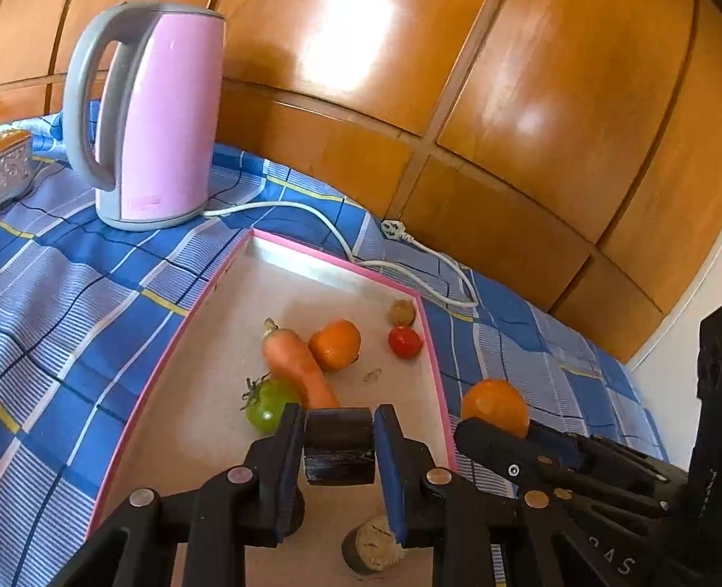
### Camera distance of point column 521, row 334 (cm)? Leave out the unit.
43.6

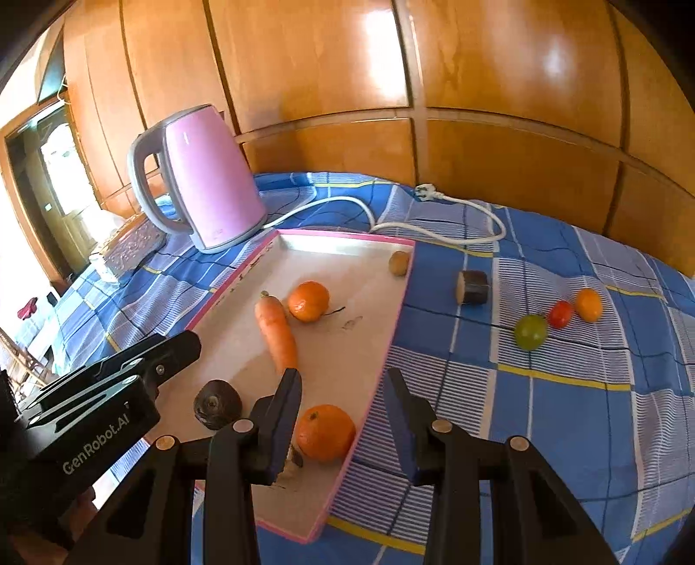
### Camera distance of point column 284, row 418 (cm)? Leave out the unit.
8.4

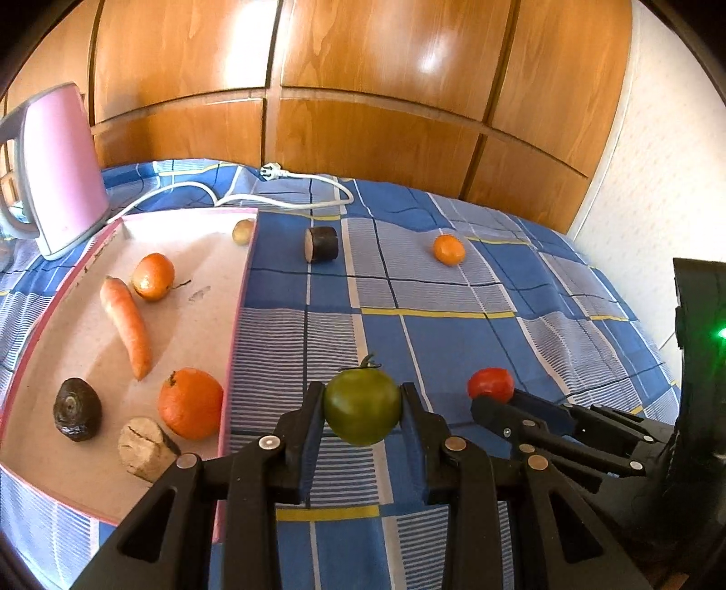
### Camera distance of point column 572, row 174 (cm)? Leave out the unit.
46.8

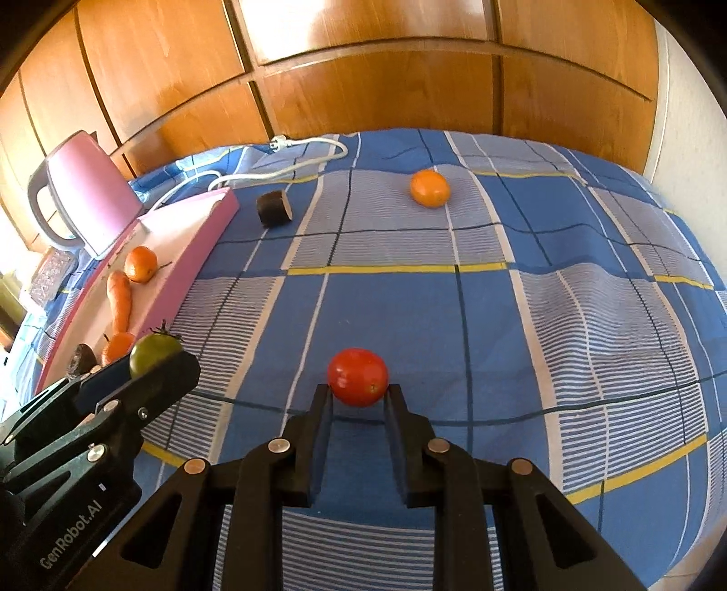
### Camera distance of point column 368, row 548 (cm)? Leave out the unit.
9.1

